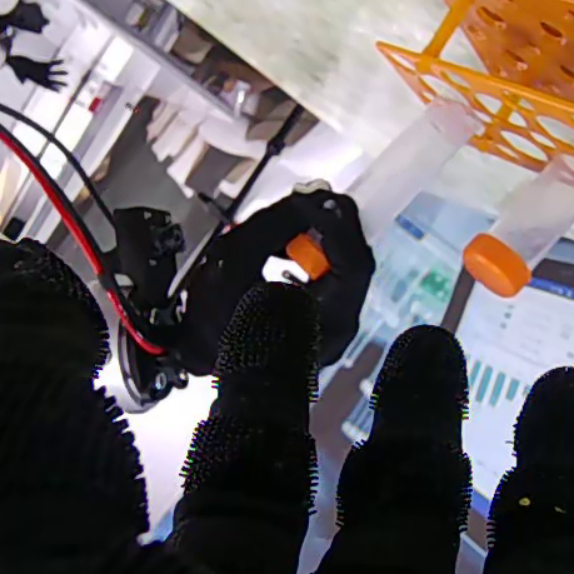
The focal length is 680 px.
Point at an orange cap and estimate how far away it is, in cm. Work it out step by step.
Pixel: (494, 263)
Edge pixels: (471, 241), (519, 290)
Size in the image = sqrt((519 - 471)^2 + (290 - 241)^2) = 69 px
Physical size ≈ 3.2 cm
Distance = focal length * physical size / size in the image = 680 * 3.2 / 69 = 31.5 cm
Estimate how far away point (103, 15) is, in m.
1.54
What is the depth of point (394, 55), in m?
0.34
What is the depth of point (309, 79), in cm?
72.8
